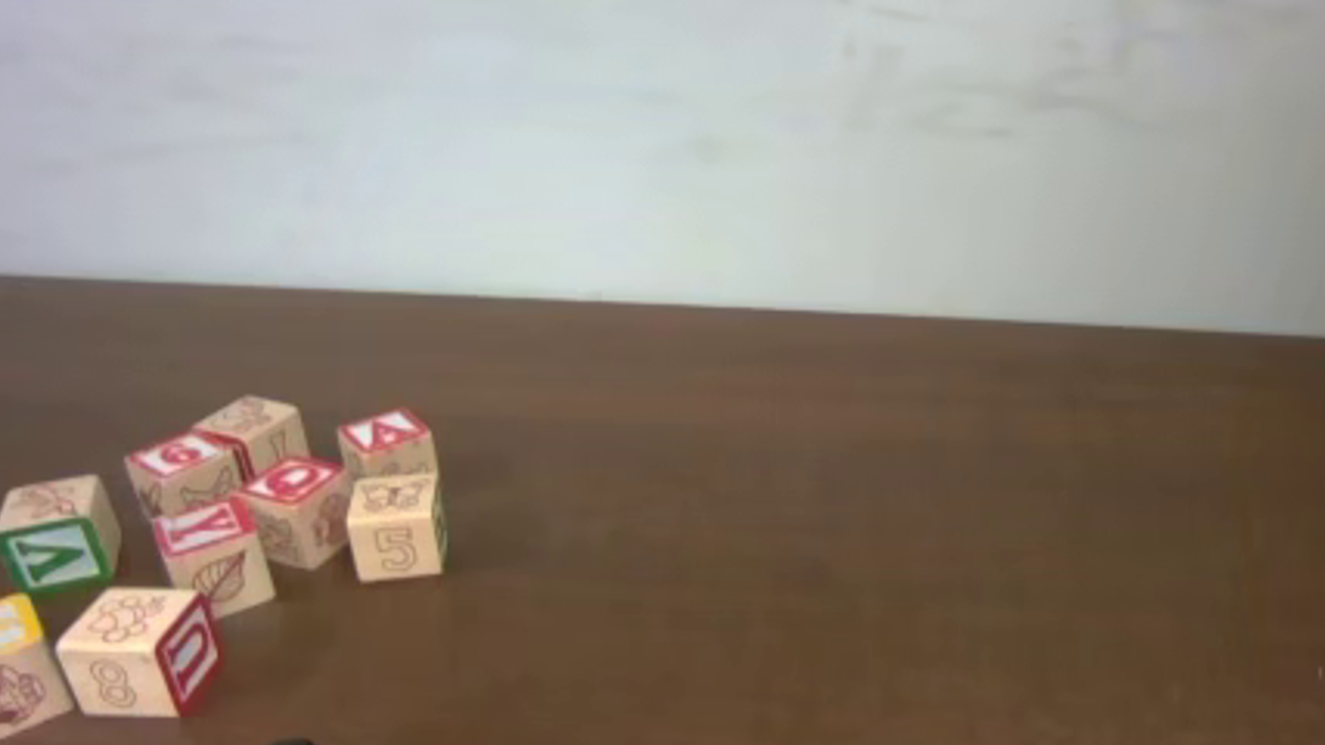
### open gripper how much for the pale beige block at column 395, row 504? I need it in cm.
Around 3.5 cm across.

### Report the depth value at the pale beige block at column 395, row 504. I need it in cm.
I'd estimate 38.9 cm.

